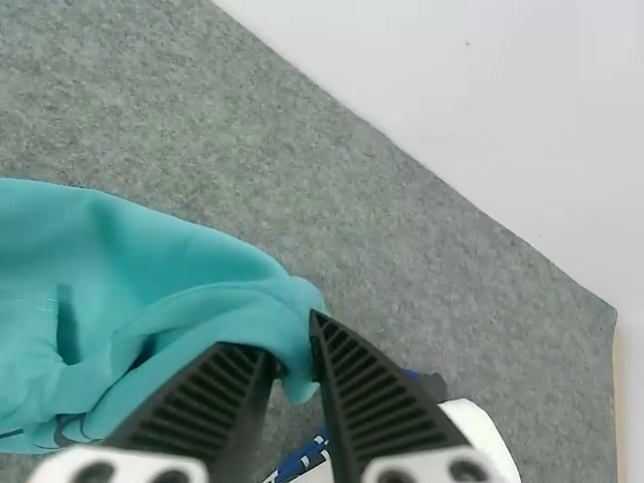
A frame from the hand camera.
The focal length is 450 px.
[INFO] the spot at x=242, y=18 range from camera: 44.1 cm
[INFO] camera distance the spot at x=419, y=41 minus the spot at x=133, y=176: 7.3 cm
[INFO] foreground pick, the spot at x=541, y=112 vs the spot at x=35, y=33: The spot at x=35, y=33
[INFO] the spot at x=403, y=344 z-depth: 39.6 cm
[INFO] 3D dist the spot at x=162, y=45 to the spot at x=35, y=33: 9.3 cm
[INFO] depth at the spot at x=162, y=45: 38.5 cm
